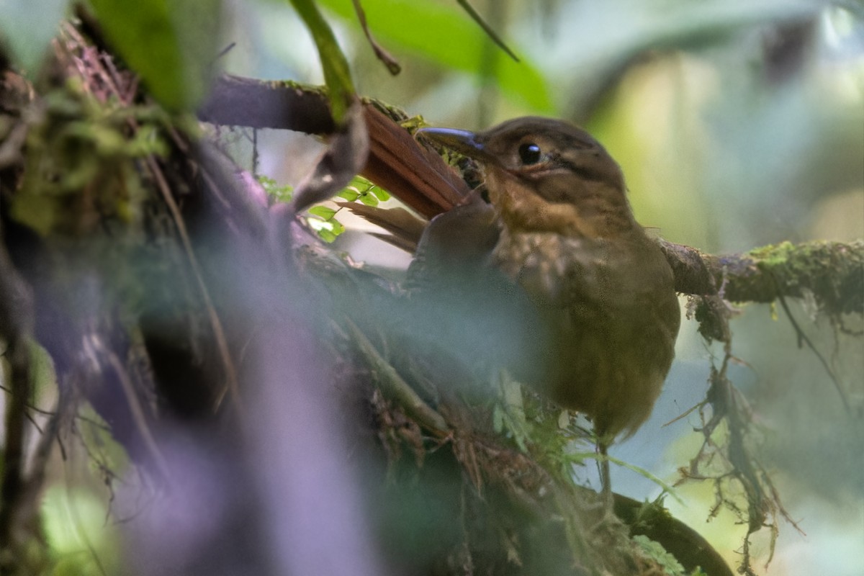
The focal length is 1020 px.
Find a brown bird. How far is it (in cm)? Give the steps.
Position in the image: (579, 268)
Edges: (517, 120), (644, 420)
Size in the image = sqrt((644 - 517)**2 + (420 - 120)**2) = 326 px
Actual size ~ 9.5 cm
Distance from the camera = focal length * actual size / size in the image = 1020 * 9.5 / 326 = 29.7 cm
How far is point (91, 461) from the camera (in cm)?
20.8
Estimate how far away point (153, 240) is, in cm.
19.8
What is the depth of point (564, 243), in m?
0.302
